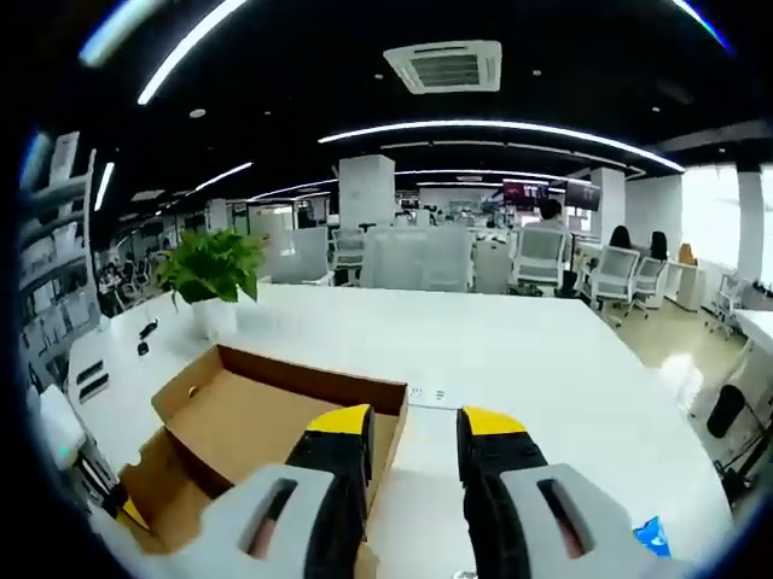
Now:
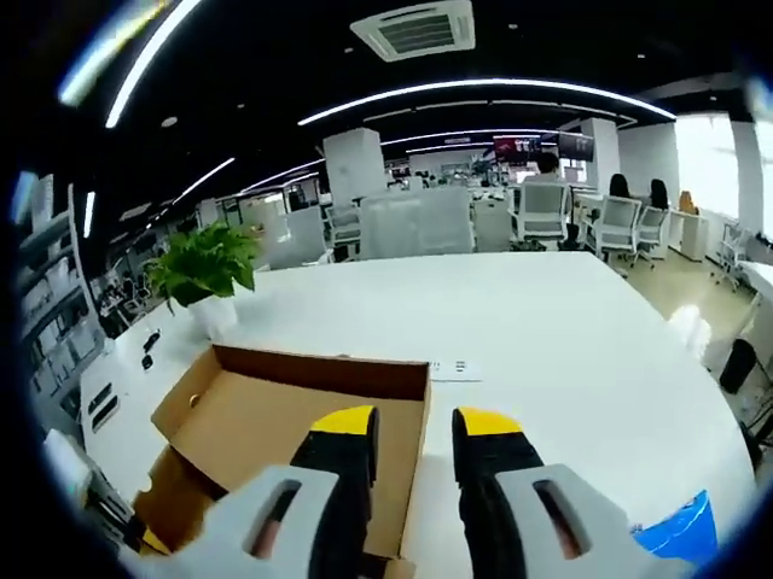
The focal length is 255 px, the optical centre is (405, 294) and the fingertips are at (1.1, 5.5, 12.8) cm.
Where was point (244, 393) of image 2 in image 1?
[242, 392]
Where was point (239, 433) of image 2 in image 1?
[235, 427]
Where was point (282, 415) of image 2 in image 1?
[275, 417]
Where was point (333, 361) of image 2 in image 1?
[326, 373]
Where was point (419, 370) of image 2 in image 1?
[400, 390]
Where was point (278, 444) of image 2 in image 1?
[272, 443]
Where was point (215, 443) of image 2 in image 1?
[211, 432]
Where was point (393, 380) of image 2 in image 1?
[377, 396]
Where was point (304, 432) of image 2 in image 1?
[300, 432]
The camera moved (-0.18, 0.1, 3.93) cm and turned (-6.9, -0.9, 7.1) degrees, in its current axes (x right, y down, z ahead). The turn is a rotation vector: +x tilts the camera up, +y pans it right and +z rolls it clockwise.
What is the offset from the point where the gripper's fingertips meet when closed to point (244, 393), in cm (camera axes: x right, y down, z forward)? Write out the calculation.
Match in image 1: (242, 392)
Lens distortion: large, but it has little effect on this depth
With the camera's turn undone = (242, 392) rotated by (6.9, 0.9, -7.1) degrees = (265, 375)
Parallax in x = 265 - 244 = 21 px
Pixels from centre = 265 - 405 = -140 px
Depth = (focal length * move right - pixels from centre * move ahead) / parallax = (255 * (-0.18) - (-140) * 3.93) / 21 = (-45.9 - (-550.2)) / 21 = 504.3 / 21 = 24.0 cm
Right of the camera ~ -19.1 cm
Down from the camera ~ 11.8 cm
Offset = (right, down, depth) - fingertips = (-19.1, 11.8, 24.0) - (1.1, 5.5, 12.8) = (-20.2, 6.3, 11.2) cm
Between the fingers? no
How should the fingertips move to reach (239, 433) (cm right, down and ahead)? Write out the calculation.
Match in image 1: (235, 427)
Lens distortion: too large to triangulate
Depth ~ 19.0 cm
Right of the camera ~ -17.1 cm
Down from the camera ~ 14.3 cm
Offset = (right, down, depth) - fingertips = (-17.1, 14.3, 19.0) - (1.1, 5.5, 12.8) = (-18.2, 8.8, 6.2) cm
Between the fingers? no
